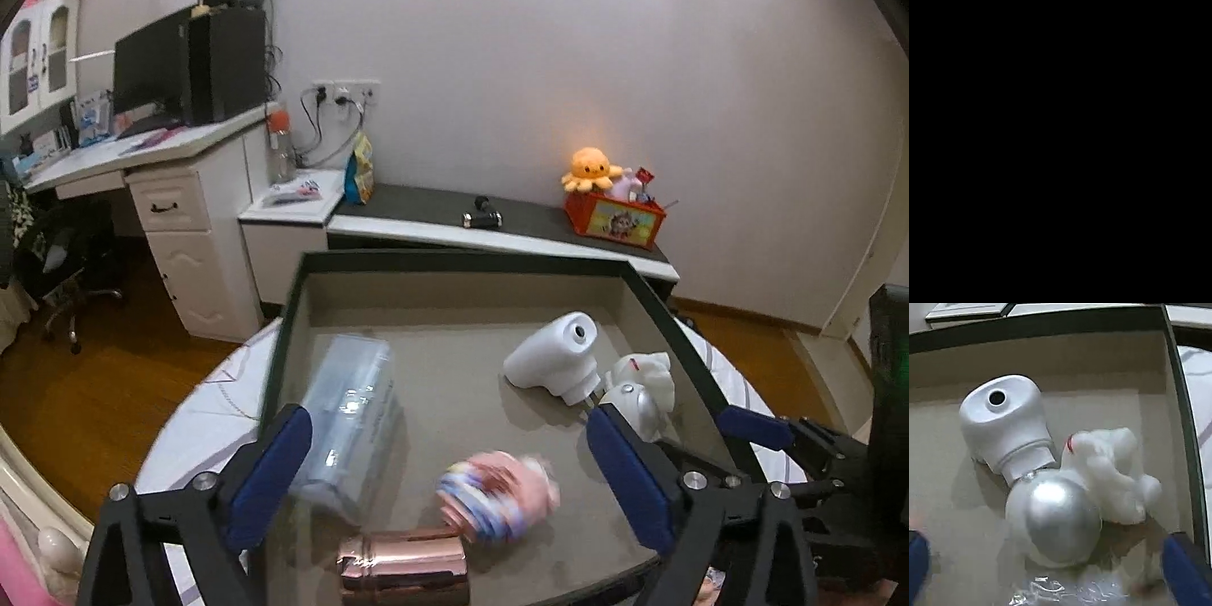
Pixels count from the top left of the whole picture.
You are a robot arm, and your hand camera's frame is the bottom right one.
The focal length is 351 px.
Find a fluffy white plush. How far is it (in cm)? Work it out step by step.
Location: (1118, 471)
Edges: (1081, 431), (1148, 513)
Span in pixels = sqrt((1148 - 1081)^2 + (513 - 431)^2) = 106 px
Physical span: about 4.8 cm
Depth = focal length * physical span / span in pixels = 351 * 4.8 / 106 = 15.9 cm
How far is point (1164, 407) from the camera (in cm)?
22.3
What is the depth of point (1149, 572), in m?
0.158
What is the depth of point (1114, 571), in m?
0.163
